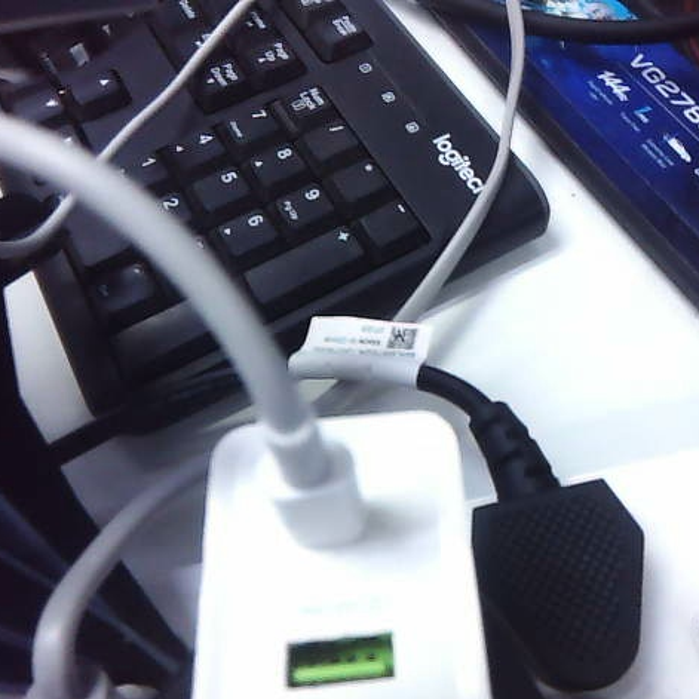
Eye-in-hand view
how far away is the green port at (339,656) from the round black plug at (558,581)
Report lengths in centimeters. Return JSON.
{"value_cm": 5.8}
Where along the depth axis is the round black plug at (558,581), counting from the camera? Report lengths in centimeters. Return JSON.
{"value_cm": 12.6}
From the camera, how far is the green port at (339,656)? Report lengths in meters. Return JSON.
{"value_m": 0.081}
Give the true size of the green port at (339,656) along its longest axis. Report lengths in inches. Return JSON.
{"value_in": 0.5}
